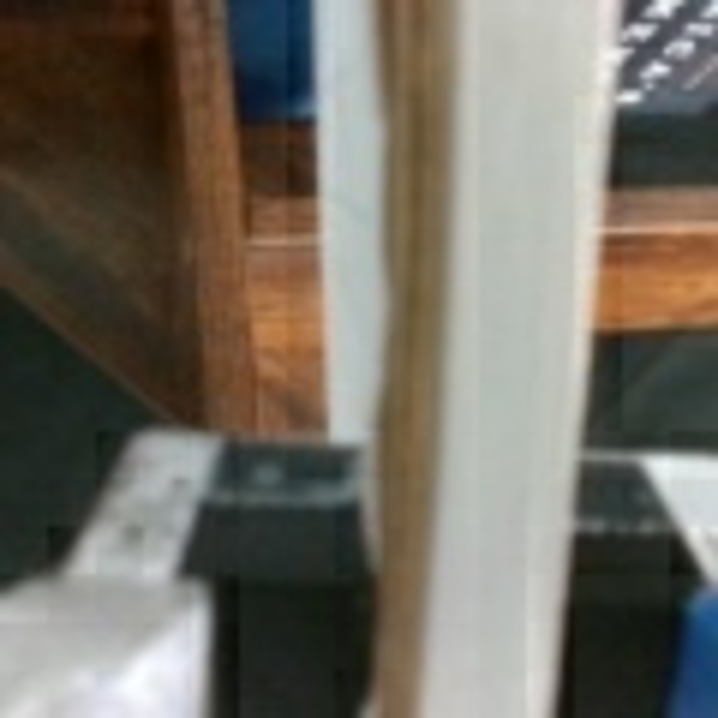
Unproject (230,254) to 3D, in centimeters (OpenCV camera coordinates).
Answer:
(-3.8, -3.2, 22.1)

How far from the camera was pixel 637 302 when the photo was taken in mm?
357

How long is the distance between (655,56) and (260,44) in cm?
16.3

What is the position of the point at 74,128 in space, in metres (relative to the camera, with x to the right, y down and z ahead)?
(-0.127, -0.105, 0.370)

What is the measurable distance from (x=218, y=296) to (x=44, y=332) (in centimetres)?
43.1

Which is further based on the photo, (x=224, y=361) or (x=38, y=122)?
(x=38, y=122)

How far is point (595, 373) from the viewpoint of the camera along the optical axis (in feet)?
1.945

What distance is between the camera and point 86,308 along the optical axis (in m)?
0.362

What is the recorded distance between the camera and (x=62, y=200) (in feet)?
1.198

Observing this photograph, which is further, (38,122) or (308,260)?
(38,122)

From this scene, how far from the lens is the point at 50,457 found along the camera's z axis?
62.5 cm

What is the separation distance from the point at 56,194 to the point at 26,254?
2.7cm

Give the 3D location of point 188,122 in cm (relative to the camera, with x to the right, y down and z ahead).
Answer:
(-5.0, -6.7, 22.9)

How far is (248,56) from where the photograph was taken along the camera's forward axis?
36.9 centimetres

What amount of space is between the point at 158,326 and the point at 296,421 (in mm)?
68

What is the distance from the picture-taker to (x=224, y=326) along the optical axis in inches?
8.57

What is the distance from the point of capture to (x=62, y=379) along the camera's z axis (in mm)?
615

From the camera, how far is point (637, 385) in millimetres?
591

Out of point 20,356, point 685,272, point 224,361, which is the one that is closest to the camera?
point 224,361

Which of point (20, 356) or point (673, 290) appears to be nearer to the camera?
point (673, 290)

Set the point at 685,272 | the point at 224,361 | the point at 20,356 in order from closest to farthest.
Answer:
the point at 224,361
the point at 685,272
the point at 20,356

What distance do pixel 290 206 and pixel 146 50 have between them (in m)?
0.196

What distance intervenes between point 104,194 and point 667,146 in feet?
0.978
